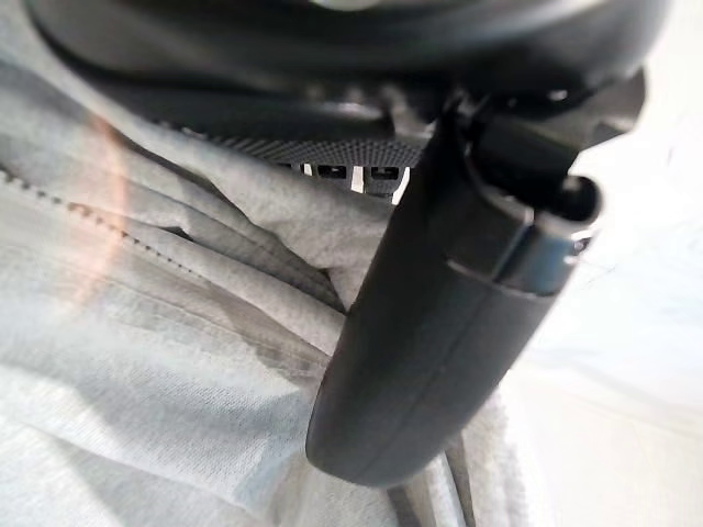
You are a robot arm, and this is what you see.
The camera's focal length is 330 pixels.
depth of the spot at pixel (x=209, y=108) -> about 5.6 centimeters
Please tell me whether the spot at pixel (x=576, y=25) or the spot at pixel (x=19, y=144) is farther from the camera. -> the spot at pixel (x=19, y=144)
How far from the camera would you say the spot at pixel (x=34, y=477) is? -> about 9.5 centimeters
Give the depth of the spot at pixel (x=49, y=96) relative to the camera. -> about 8.4 centimeters
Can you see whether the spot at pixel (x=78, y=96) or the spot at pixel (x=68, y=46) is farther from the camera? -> the spot at pixel (x=78, y=96)
